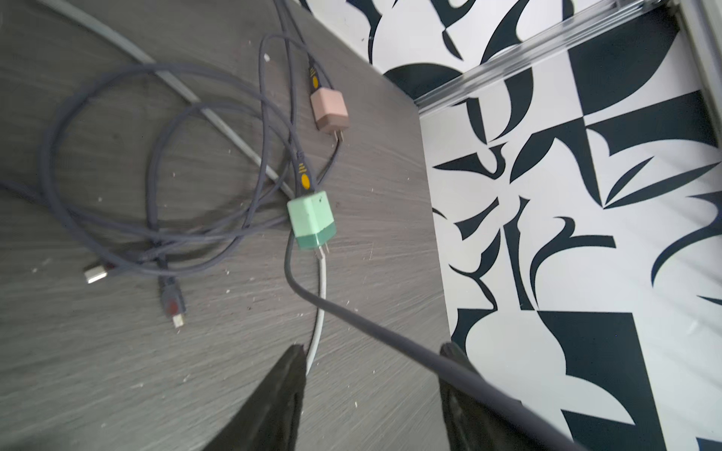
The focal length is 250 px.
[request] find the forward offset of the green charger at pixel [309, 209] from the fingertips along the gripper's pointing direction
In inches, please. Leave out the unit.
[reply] 6.1
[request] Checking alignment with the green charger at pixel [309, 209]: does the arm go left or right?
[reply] left
